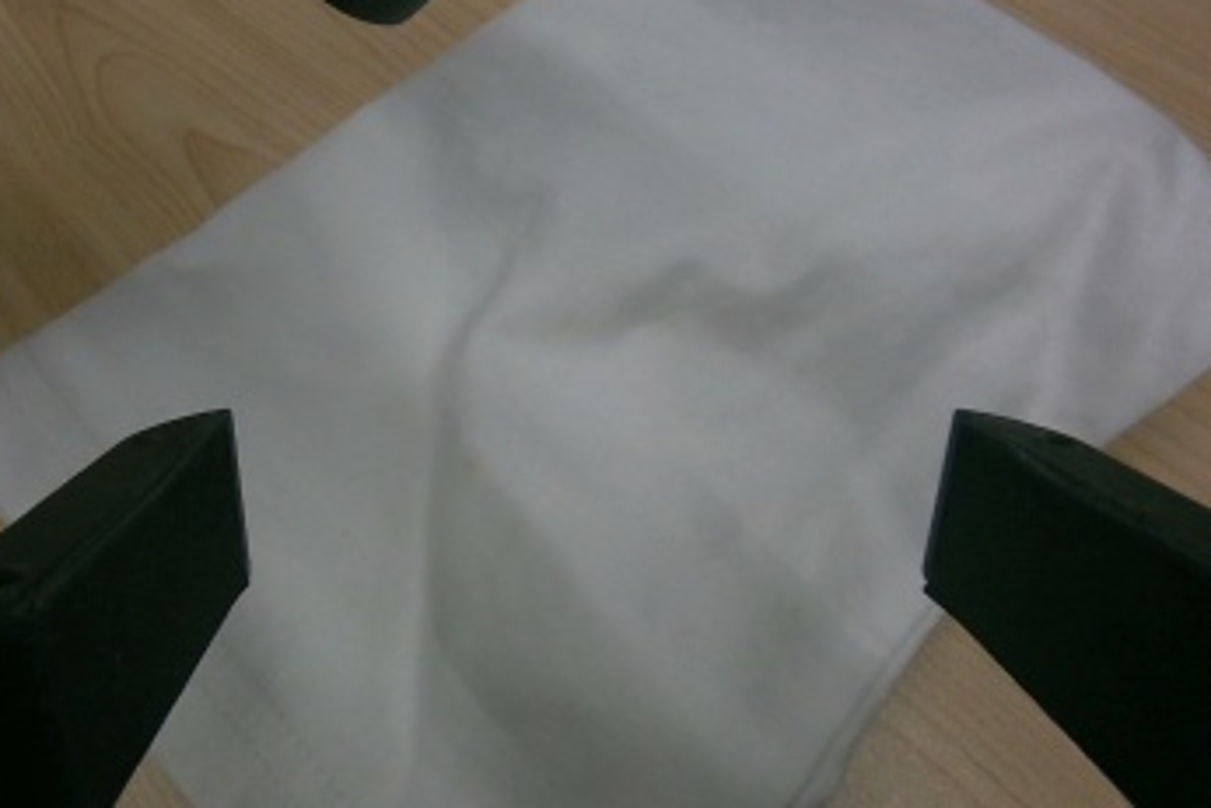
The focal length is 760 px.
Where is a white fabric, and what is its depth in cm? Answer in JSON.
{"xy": [754, 215], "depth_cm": 15.7}
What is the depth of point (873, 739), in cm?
13.5
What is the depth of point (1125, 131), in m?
0.150
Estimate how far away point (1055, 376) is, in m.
0.145
